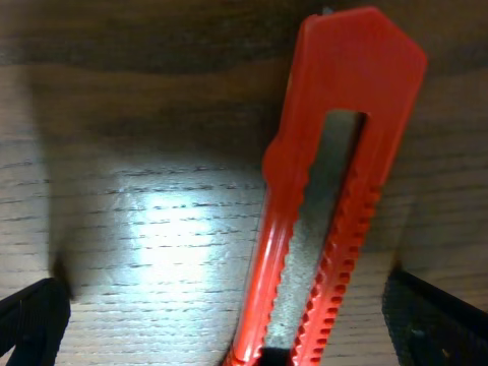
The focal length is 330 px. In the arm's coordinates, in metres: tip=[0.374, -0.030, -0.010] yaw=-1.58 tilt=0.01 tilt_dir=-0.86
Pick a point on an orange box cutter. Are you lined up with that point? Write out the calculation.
Orange box cutter: at (360, 62)
Where the gripper would land: (224, 292)
Offset right in the picture ≈ 0.025 m
Offset up in the picture ≈ 0.066 m
Picture right, in the arm's axes = (cos(yaw), sin(yaw)) = (cos(-1.58), sin(-1.58)) = (-0.009, -1.000)
Picture up, in the arm's axes = (-sin(yaw), cos(yaw)) = (1.000, -0.009)
Move = offset right * picture right + offset up * picture up = 0.025 * (-0.009, -1.000) + 0.066 * (1.000, -0.009) = (0.066, -0.026) m
New position = tip + move = (0.374, -0.030) + (0.066, -0.026) = (0.440, -0.056) m
Distance to move = sqrt(0.066^2 + (-0.026)^2) = 0.071 m
Lined up (within 0.02 m)? 0.071 >= 0.02, so no
